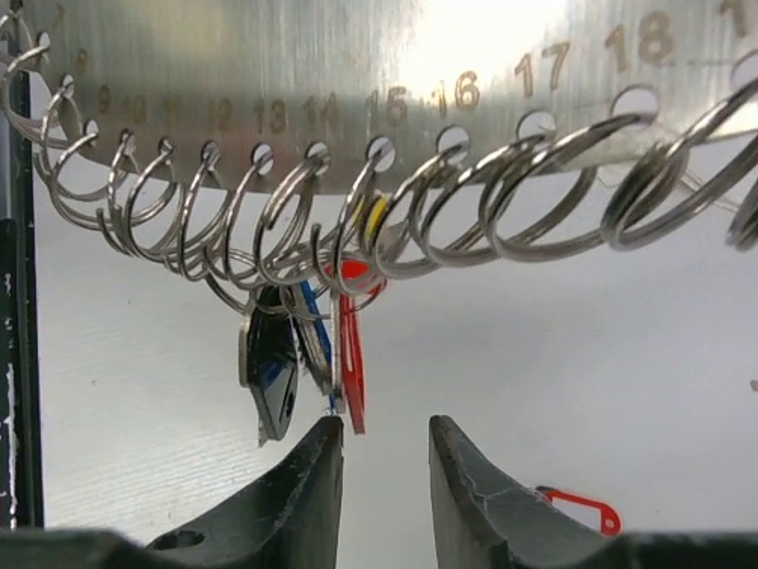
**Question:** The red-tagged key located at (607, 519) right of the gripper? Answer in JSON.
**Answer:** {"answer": true}

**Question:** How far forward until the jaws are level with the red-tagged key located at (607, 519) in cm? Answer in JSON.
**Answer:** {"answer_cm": 6.2}

